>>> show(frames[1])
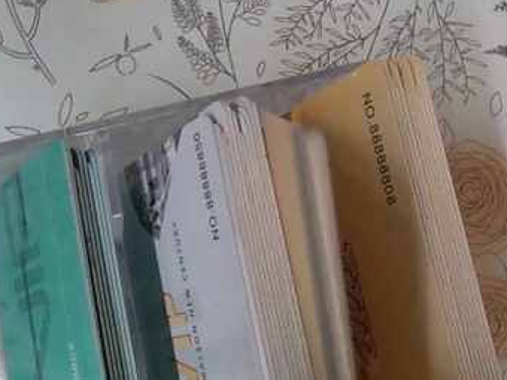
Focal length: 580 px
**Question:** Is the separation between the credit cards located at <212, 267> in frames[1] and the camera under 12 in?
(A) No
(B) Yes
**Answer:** B

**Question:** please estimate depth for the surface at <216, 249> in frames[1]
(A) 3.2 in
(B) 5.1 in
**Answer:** B

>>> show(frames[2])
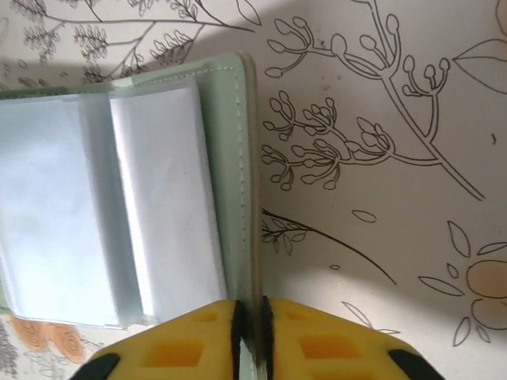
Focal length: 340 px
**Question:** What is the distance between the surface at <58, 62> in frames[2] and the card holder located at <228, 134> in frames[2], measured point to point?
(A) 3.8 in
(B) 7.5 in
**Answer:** A

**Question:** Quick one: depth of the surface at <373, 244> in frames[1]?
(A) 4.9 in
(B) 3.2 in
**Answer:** A

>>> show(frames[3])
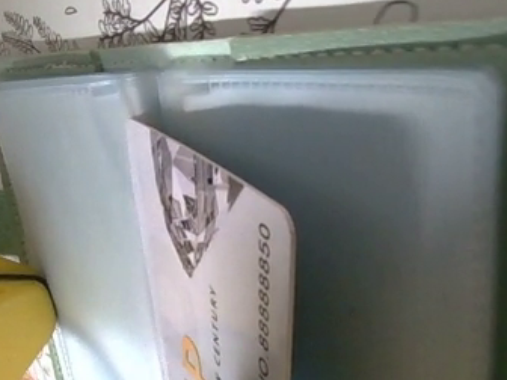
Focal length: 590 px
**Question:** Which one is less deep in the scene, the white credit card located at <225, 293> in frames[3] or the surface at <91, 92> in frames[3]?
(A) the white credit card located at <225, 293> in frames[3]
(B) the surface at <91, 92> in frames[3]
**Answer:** A

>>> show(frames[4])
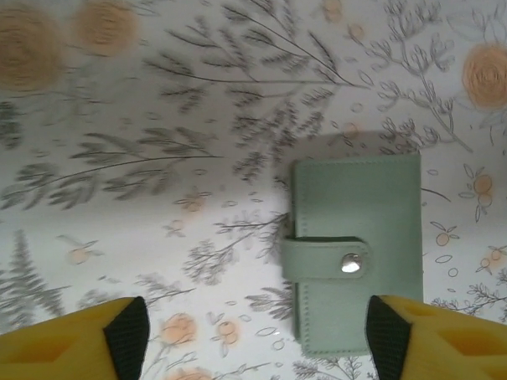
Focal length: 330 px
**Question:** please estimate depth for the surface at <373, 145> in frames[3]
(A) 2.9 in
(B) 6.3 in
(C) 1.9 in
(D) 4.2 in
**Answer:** A

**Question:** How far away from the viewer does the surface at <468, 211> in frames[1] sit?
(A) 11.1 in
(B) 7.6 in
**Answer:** B

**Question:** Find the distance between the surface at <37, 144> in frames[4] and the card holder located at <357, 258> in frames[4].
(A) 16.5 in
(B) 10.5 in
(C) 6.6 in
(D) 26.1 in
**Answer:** C

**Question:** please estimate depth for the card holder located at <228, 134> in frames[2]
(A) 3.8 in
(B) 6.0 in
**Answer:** A

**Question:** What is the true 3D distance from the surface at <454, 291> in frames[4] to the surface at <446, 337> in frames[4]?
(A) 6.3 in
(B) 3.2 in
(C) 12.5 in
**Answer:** A

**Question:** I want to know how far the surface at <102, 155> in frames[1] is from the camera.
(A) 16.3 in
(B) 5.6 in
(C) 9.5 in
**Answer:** B

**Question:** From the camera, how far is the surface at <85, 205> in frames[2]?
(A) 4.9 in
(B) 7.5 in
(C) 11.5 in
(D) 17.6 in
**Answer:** A

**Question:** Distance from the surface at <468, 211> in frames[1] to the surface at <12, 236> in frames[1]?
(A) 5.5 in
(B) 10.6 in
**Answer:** A

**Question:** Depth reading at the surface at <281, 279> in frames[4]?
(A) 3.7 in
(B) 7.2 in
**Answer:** B

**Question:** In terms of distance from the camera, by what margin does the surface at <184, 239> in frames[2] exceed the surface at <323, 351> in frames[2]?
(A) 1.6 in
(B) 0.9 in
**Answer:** A

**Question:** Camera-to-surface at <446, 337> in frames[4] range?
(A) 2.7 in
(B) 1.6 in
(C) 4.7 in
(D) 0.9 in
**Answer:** A

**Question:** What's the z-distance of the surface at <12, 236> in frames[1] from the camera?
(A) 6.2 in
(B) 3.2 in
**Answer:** A

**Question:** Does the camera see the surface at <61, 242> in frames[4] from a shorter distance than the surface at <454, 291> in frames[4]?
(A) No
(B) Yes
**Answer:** B

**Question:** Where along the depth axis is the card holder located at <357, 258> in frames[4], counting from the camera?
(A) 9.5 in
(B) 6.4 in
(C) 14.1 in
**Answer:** B

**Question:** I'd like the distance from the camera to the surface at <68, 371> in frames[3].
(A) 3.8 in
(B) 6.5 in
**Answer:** B

